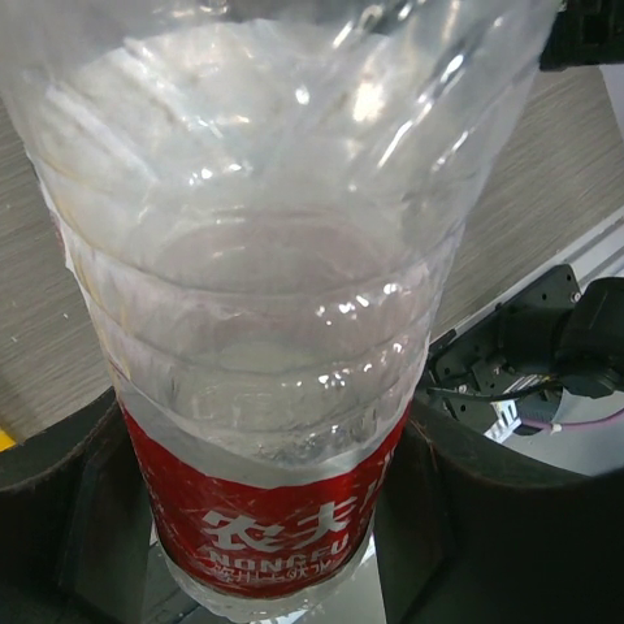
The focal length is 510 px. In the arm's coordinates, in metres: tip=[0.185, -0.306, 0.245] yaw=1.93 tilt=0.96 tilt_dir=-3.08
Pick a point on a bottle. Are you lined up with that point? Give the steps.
Bottle: at (256, 360)
Going straight down, the gripper lands at: (138, 348)
Gap right in the image ≈ -0.032 m (measured in the arm's xy plane; from this camera angle, the point appears right of the landing spot)
Gap up in the image ≈ 0.010 m (measured in the arm's xy plane; from this camera angle, the point appears below the landing spot)
Image right, in the arm's axes = (cos(yaw), sin(yaw)) = (cos(1.93), sin(1.93)) = (-0.352, 0.936)
Image up, in the arm's axes = (-sin(yaw), cos(yaw)) = (-0.936, -0.352)
Move = gap right × image right + gap up × image up = -0.032 × (-0.352, 0.936) + 0.010 × (-0.936, -0.352) = (0.002, -0.033) m
Goal = tip + move = (0.185, -0.306) + (0.002, -0.033) = (0.187, -0.339) m
Length of the move = √(0.002² + (-0.033)²) = 0.033 m
Lined up (within 0.02 m)? 0.033 ≥ 0.02, so no
